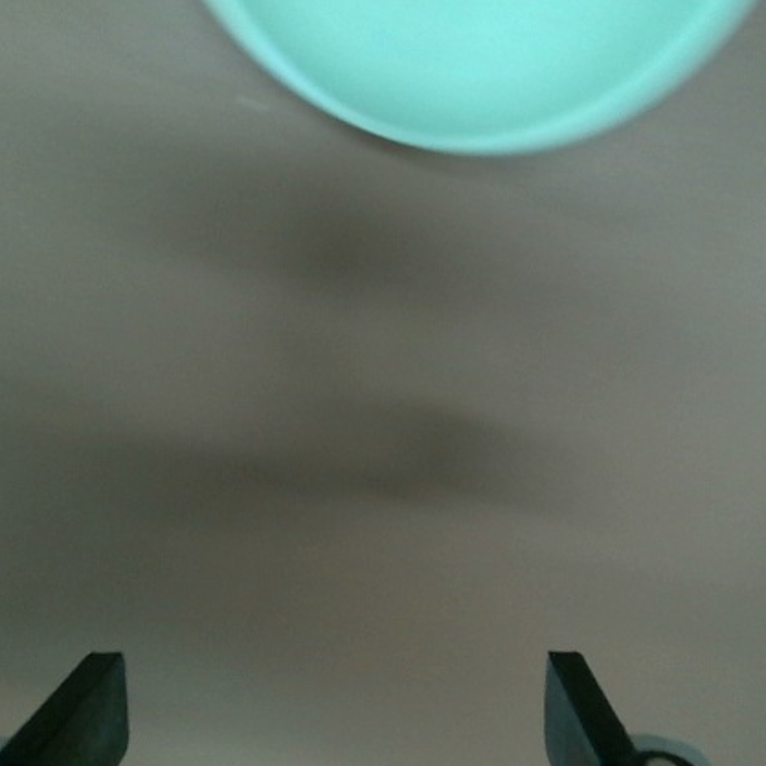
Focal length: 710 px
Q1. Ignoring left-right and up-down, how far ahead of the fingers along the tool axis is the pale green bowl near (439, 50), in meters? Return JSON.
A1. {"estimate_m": 0.048}

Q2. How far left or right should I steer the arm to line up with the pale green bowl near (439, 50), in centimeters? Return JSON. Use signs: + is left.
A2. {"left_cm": -2.6}

